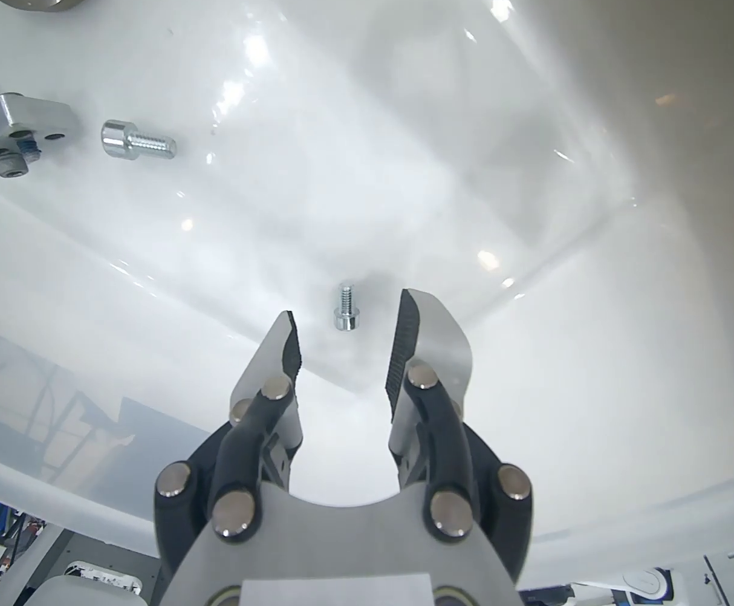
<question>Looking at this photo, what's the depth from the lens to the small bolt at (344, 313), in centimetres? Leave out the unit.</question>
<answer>15</answer>
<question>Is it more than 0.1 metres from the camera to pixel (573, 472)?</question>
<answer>Yes</answer>
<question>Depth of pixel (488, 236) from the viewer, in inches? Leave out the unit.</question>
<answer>5</answer>
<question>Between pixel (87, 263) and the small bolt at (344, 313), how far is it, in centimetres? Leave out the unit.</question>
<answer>14</answer>
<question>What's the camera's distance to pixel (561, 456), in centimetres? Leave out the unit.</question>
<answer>23</answer>
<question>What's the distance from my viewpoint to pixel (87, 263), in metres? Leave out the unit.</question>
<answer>0.14</answer>
